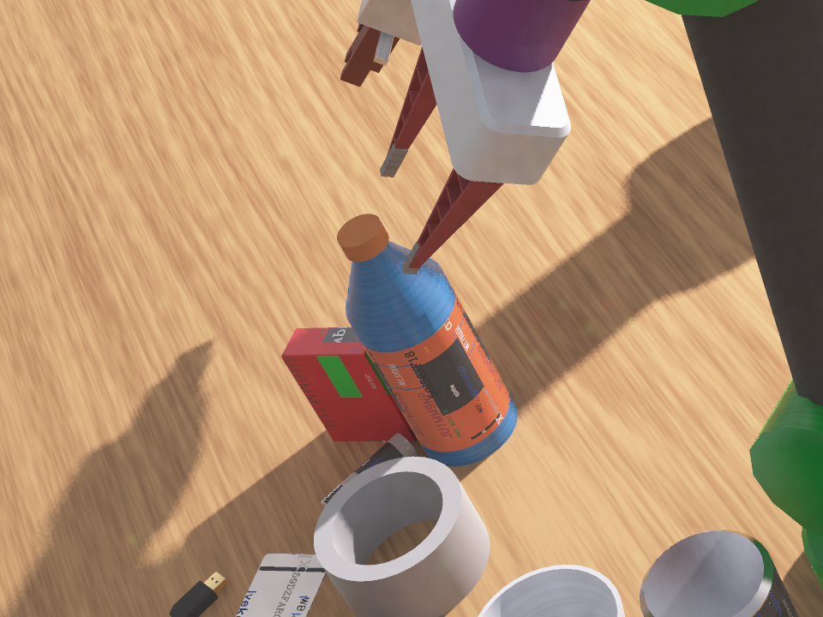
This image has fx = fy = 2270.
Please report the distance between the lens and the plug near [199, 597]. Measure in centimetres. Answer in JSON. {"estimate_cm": 150}
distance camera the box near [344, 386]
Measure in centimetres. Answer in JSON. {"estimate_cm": 152}
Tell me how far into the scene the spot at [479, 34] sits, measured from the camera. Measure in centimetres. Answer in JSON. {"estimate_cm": 119}
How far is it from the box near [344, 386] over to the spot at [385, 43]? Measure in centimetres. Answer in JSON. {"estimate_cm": 23}
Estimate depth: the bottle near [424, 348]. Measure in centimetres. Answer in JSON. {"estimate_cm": 143}
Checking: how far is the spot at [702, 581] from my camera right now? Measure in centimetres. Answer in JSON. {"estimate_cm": 120}
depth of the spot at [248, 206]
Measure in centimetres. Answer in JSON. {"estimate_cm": 182}
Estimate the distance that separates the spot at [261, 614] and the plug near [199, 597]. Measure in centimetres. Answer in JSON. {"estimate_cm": 5}
